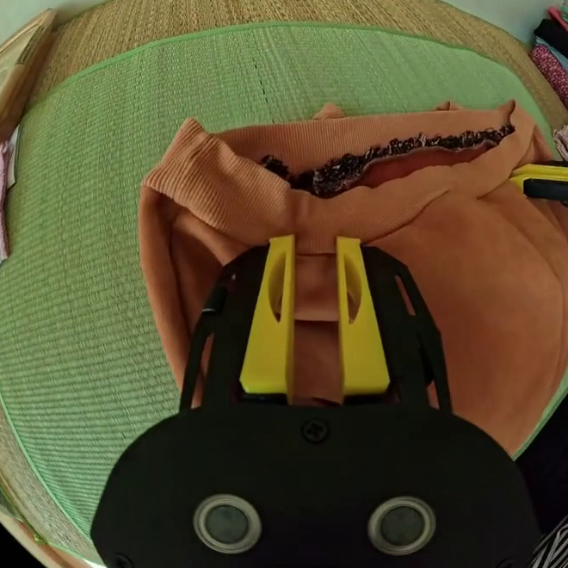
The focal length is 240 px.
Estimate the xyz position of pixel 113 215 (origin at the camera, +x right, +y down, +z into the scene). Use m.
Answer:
(-0.176, -0.062, 0.207)

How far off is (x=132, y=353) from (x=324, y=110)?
311 millimetres

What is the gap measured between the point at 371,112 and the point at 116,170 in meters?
0.31

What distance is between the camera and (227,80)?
22.1cm

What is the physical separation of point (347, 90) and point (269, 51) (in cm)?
12.3

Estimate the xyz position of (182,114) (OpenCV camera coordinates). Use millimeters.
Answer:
(-120, -182, 215)

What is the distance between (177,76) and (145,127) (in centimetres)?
8.5

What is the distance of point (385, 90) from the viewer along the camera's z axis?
0.24 meters

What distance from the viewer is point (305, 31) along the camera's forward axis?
234 millimetres

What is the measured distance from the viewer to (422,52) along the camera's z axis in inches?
10.08

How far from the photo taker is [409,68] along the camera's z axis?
0.818 ft

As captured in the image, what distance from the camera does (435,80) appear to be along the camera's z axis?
254 millimetres

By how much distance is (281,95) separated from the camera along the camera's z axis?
0.741 feet

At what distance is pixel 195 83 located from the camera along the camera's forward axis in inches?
8.55

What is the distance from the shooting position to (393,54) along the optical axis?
9.75 inches

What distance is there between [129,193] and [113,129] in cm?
9.6

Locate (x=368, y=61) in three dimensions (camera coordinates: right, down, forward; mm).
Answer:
(116, -325, 241)

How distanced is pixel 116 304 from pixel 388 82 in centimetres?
43.5
